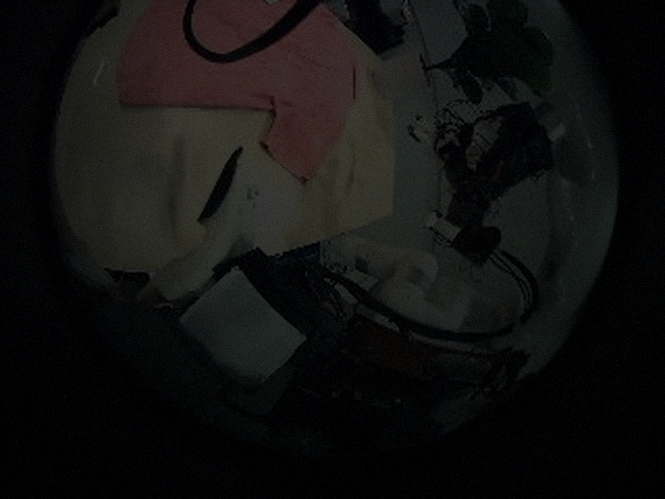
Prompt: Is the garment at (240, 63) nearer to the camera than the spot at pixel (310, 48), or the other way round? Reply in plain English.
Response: The nearer to the camera, of the spot at pixel (310, 48) and the garment at (240, 63), is the garment at (240, 63).

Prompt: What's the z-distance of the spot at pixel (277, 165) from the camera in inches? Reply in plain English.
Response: The z-distance from the camera to the spot at pixel (277, 165) is 12.8in.

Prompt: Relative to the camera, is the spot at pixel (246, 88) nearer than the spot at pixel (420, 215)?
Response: Yes

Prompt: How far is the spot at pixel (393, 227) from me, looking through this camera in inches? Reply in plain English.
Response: The spot at pixel (393, 227) is at a depth of 45.3in.

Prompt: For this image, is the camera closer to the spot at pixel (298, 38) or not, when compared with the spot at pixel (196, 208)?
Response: No

